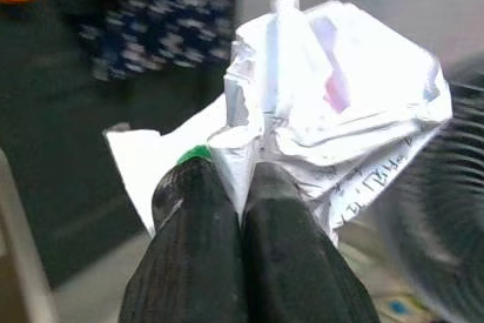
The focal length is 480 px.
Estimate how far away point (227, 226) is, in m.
0.070
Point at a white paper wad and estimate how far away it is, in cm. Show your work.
Pixel: (334, 99)
Endpoints: (230, 67), (350, 218)
Size in pixels = √((350 - 230)² + (218 - 67)²) = 193 px
True size ≈ 4.7 cm
Depth = focal length · true size / size in pixels = 480 · 4.7 / 193 = 11.7 cm
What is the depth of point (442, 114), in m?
0.107
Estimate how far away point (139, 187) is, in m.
0.120
